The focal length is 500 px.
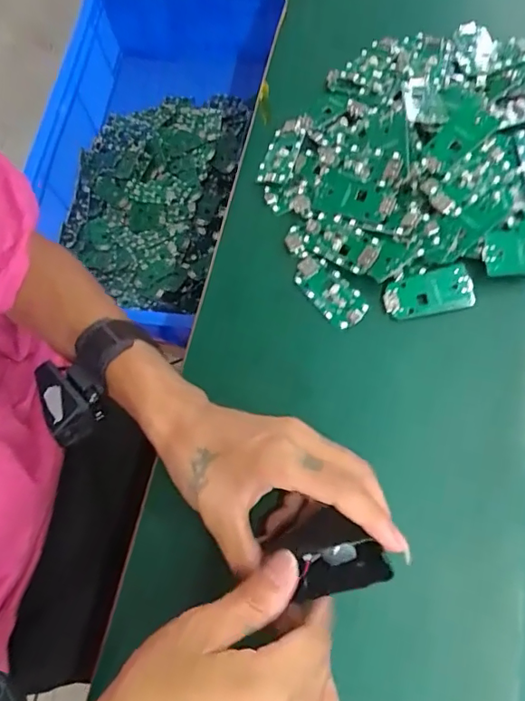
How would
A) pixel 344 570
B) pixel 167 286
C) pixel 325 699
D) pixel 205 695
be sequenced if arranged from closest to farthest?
pixel 205 695, pixel 325 699, pixel 344 570, pixel 167 286

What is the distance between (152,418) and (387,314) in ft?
0.608

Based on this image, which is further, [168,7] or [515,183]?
[168,7]

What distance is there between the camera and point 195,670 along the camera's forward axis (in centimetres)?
22.9

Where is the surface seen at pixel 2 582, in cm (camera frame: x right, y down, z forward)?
(-20.4, 18.2, 39.3)

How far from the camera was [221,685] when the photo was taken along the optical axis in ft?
0.728

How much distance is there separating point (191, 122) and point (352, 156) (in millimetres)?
589

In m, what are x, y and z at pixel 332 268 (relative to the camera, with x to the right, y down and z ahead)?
(0.054, -0.063, 0.388)

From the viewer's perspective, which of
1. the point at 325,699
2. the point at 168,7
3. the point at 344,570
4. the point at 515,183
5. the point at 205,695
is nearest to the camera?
the point at 205,695

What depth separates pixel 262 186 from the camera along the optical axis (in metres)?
0.425

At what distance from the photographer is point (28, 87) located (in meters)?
1.723

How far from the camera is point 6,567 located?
0.395m

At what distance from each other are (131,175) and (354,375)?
2.104ft

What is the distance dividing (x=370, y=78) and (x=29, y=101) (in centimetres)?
170.8

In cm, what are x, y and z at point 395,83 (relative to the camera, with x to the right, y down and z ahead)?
(11.4, -22.9, 43.2)

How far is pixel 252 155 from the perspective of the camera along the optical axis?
442 mm

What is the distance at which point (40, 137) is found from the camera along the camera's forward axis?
770mm

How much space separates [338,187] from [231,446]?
0.225 meters

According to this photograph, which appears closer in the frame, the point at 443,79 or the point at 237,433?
the point at 237,433

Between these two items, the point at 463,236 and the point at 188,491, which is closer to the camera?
the point at 188,491

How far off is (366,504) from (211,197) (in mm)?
687

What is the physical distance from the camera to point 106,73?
95.9 cm

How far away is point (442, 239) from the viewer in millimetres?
368
